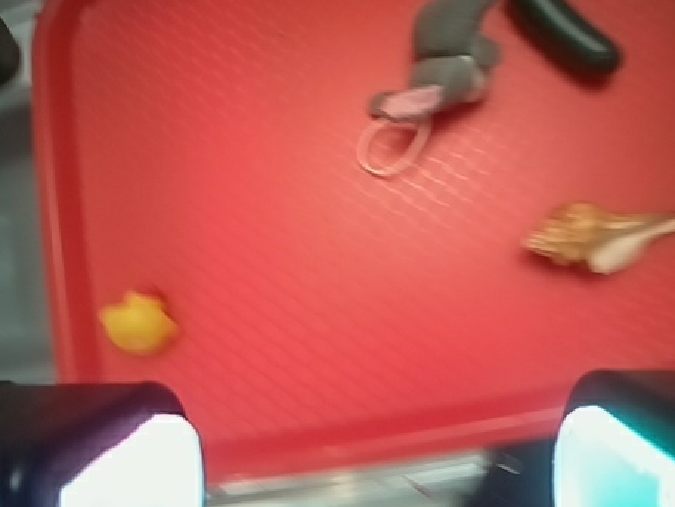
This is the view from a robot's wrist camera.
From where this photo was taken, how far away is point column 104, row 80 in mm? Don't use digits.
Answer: two hundred ninety-six millimetres
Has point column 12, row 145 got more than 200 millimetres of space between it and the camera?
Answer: yes
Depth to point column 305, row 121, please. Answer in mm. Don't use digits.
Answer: two hundred seventy-six millimetres
